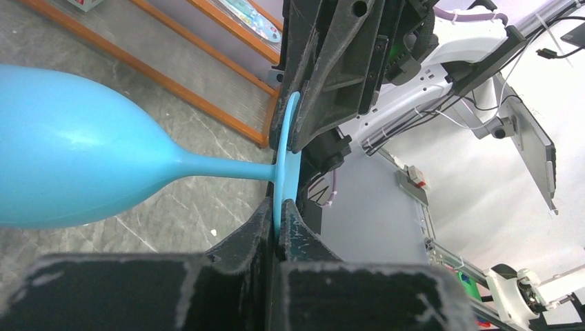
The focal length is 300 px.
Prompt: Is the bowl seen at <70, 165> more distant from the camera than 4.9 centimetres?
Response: Yep

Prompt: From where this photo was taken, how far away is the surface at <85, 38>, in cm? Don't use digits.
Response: Forty-seven centimetres

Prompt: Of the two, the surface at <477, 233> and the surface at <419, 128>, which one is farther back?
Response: The surface at <477, 233>

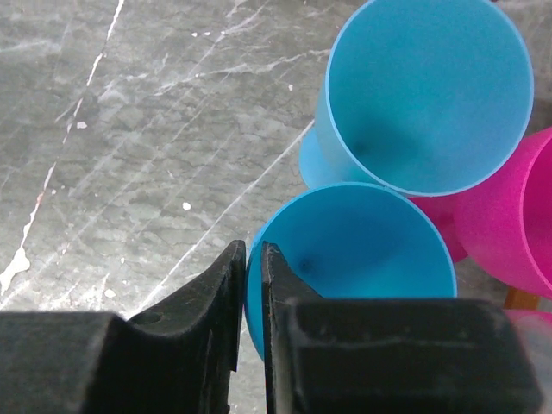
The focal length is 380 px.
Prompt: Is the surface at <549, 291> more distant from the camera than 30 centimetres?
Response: Nope

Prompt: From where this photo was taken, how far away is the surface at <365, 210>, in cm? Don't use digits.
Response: Sixteen centimetres

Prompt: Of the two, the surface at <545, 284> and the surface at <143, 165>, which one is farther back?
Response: The surface at <143, 165>

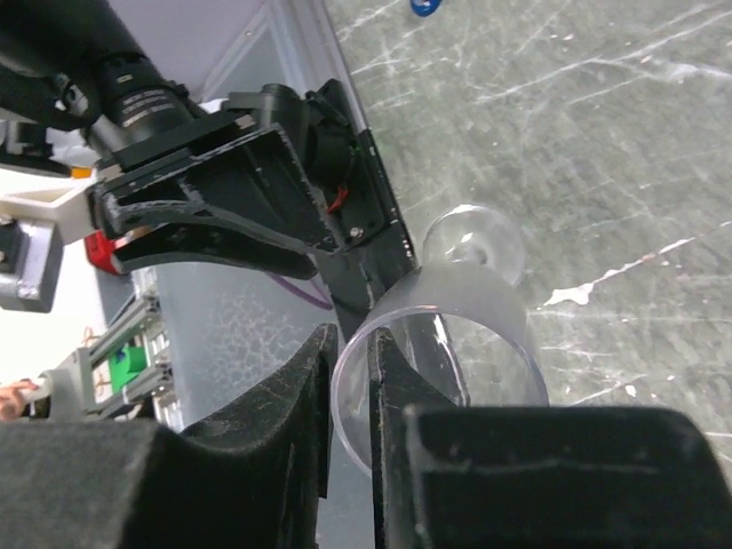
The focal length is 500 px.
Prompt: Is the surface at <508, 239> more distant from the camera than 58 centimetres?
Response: Nope

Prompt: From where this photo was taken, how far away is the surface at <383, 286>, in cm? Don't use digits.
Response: Fifty-two centimetres

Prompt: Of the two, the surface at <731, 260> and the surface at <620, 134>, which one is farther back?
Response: The surface at <620, 134>

